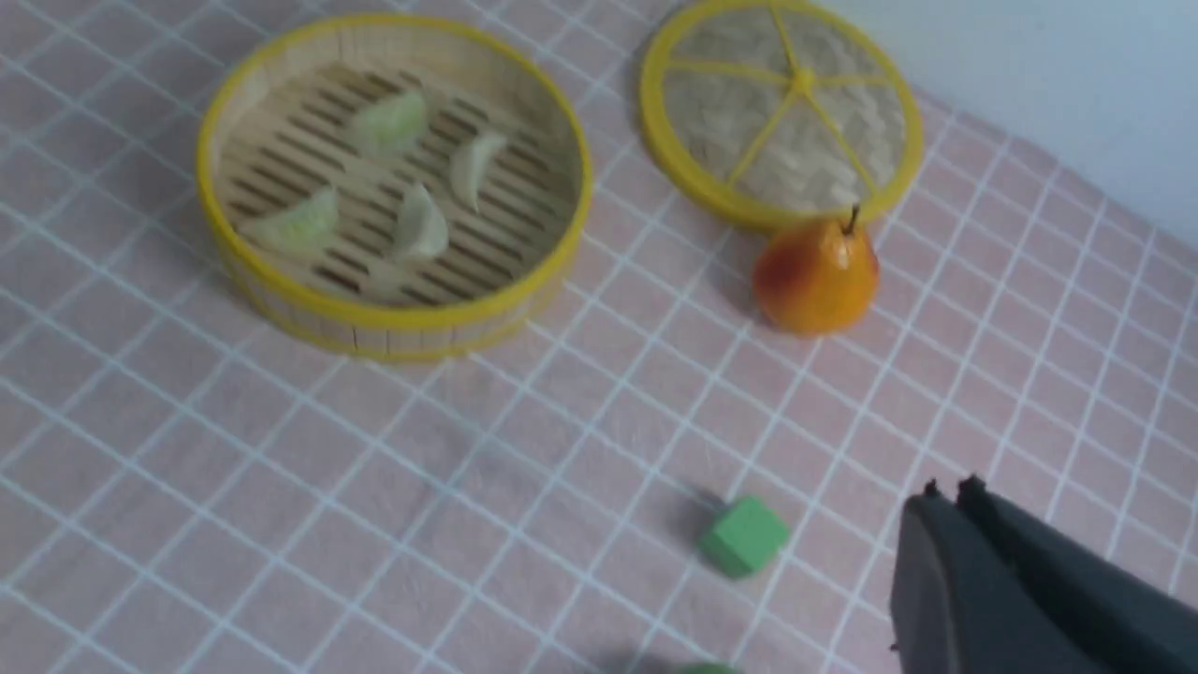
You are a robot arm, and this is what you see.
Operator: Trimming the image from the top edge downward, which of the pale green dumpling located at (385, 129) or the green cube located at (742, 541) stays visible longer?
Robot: the green cube
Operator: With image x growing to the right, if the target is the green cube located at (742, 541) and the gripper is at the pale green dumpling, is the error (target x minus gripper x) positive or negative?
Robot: positive
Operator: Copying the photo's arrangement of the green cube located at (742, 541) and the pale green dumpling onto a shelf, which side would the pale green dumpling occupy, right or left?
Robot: left
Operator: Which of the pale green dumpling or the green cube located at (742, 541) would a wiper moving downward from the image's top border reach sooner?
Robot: the pale green dumpling
